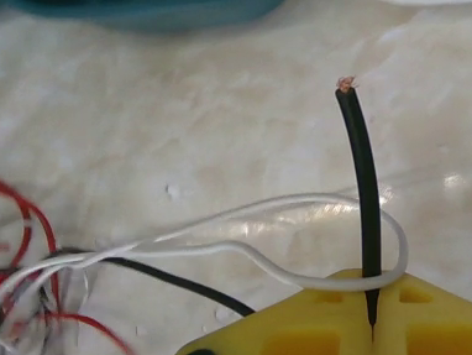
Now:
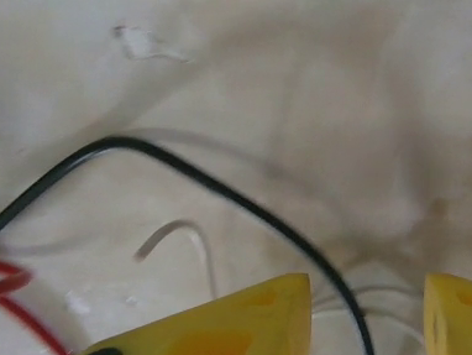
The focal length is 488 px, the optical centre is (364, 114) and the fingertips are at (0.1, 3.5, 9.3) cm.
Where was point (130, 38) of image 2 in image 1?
[171, 190]
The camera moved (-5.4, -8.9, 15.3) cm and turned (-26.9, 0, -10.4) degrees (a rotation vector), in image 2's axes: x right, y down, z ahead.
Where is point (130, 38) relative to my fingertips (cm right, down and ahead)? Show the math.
Match in image 1: (171, 190)
Lens distortion: small
Without the rotation = (171, 190) rotated by (26.9, 0, 10.4) degrees = (171, -83)
Shift in y = -83 - 38 = -121 px
Pixels from centre = -83 - 114 = -197 px
Depth = (focal length × move down - pixels from centre × move ahead) / shift = (488 × (-8.9) - (-197) × 15.3) / (-121) = (-4343.2 - (-3014.1)) / (-121) = -1329.1 / (-121) = 11.0 cm
Right of the camera = (x - centre x) × depth / focal length = (130 - 364) × 11.0 / 488 = -5.3 cm
Down from the camera = (y - centre y) × depth / focal length = (38 - 114) × 11.0 / 488 = -1.7 cm
From the fingertips = (right, down, depth) - fingertips = (-5.3, -1.7, 11.0) - (0.1, 3.5, 9.3) = (-5.4, -5.2, 1.7) cm
Would the fingertips close on that exact spot? no
